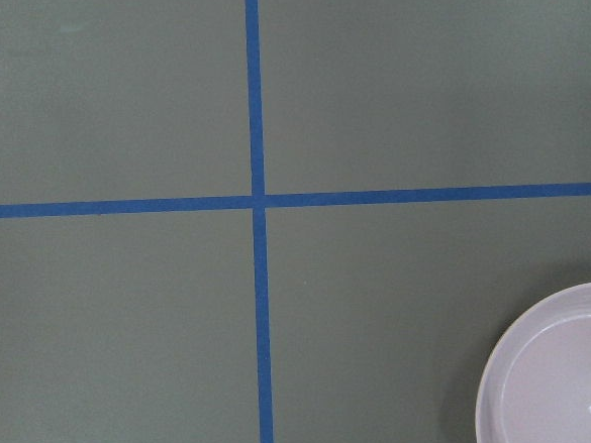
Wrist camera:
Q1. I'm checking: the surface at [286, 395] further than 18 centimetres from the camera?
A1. Yes

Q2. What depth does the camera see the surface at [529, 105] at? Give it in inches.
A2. 14.3

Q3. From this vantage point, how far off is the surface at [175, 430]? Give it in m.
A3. 0.359

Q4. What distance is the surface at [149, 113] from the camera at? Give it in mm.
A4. 364

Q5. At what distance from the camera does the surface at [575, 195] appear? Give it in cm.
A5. 36.2

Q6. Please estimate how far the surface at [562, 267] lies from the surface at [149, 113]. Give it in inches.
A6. 13.5

